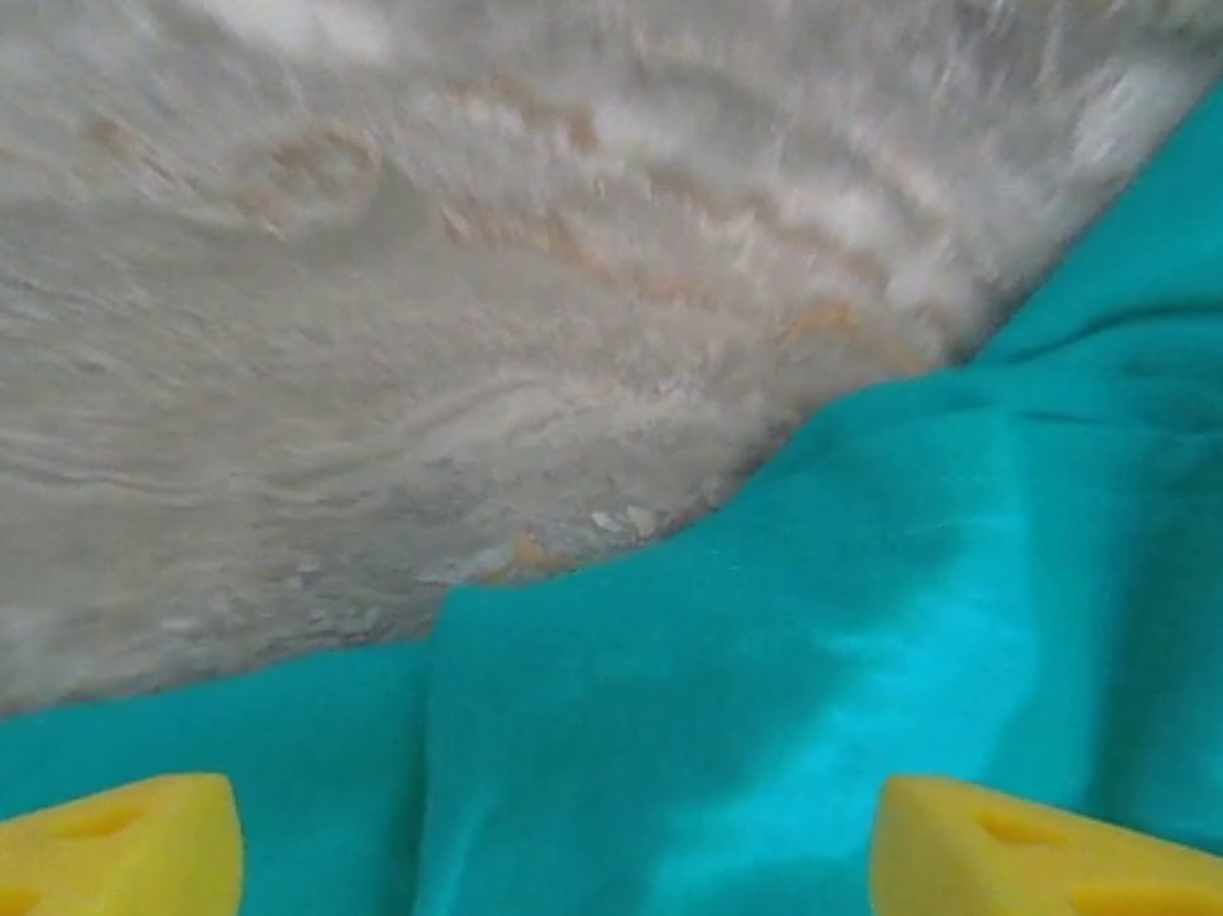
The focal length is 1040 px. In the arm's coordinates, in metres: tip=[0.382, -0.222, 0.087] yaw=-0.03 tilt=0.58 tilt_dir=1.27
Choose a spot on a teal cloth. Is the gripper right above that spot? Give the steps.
Teal cloth: pixel (559, 837)
Going straight down, the gripper lands at: (501, 753)
Offset right in the picture ≈ 0.007 m
Offset up in the picture ≈ -0.010 m
Picture right, in the arm's axes = (cos(yaw), sin(yaw)) = (cos(-0.03), sin(-0.03)) = (1.000, -0.030)
Picture up, in the arm's axes = (-sin(yaw), cos(yaw)) = (0.030, 1.000)
Move = offset right × picture right + offset up × picture up = 0.007 × (1.000, -0.030) + (-0.010) × (0.030, 1.000) = (0.007, -0.010) m
Goal = tip + move = (0.382, -0.222) + (0.007, -0.010) = (0.389, -0.232) m
Length of the move = √(0.007² + (-0.010)²) = 0.012 m
Lined up (within 0.02 m)? 0.012 < 0.02, so yes
